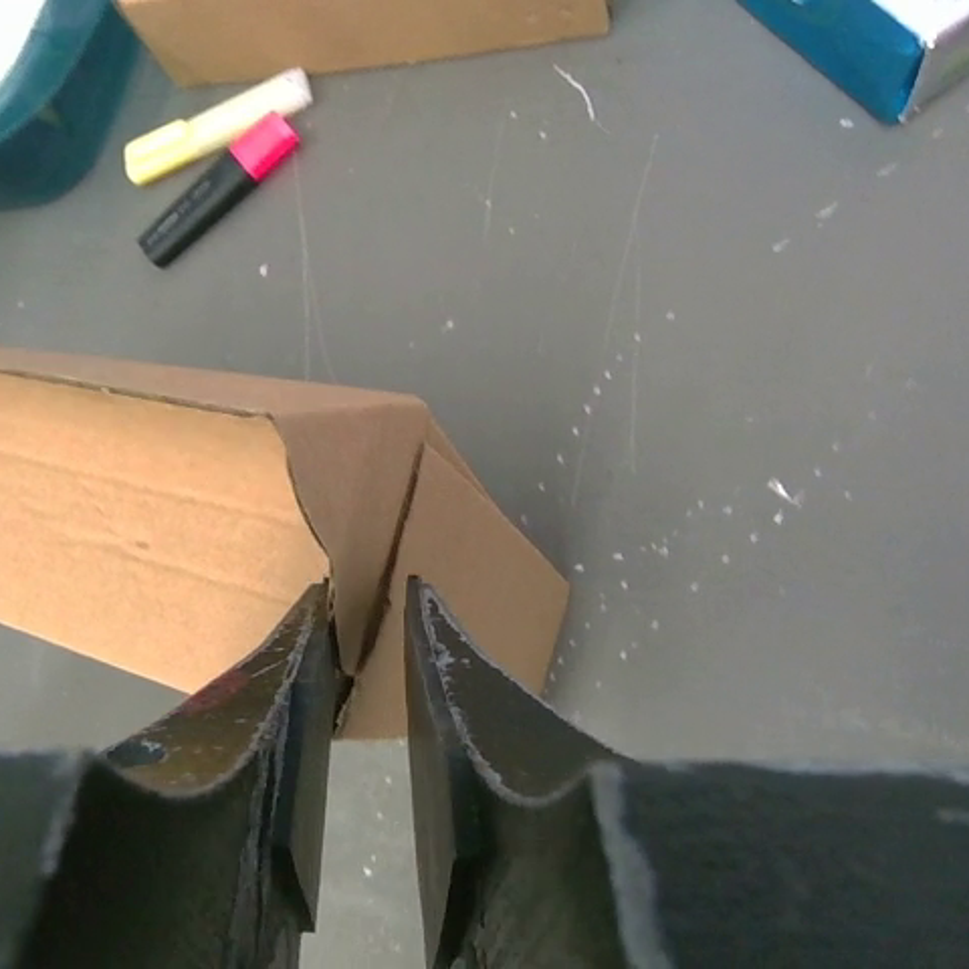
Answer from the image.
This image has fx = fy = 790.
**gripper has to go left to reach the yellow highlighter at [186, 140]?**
Yes.

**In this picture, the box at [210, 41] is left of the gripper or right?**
Left.

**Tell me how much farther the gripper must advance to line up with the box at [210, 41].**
395 millimetres.

